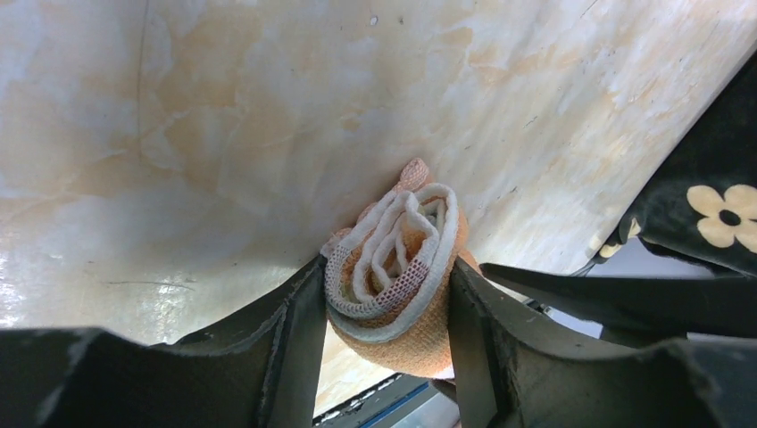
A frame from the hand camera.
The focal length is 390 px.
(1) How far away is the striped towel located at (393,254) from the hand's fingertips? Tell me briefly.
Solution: Approximately 2.0 centimetres.
